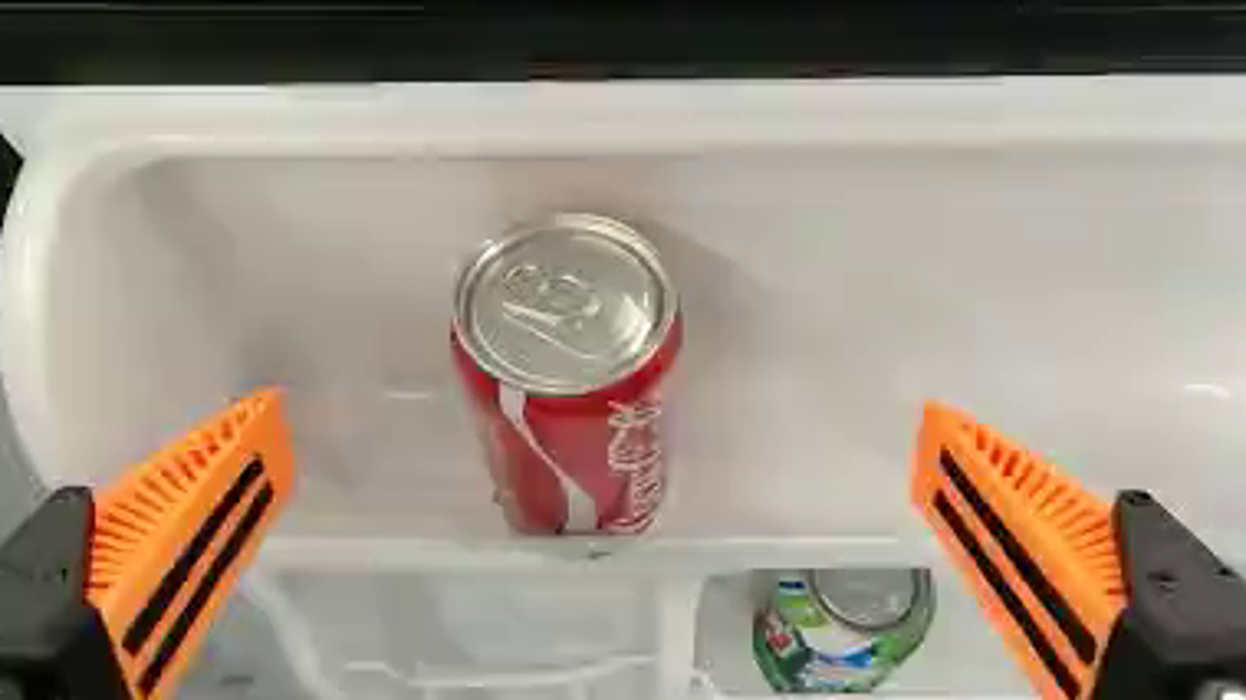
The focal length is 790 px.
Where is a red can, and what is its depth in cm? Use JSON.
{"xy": [563, 320], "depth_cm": 18.6}
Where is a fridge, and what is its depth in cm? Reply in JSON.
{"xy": [1234, 198], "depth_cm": 21.0}
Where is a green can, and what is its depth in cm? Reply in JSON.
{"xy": [833, 626], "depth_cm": 31.7}
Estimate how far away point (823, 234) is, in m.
0.218
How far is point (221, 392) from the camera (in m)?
0.233
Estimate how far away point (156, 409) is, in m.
0.204
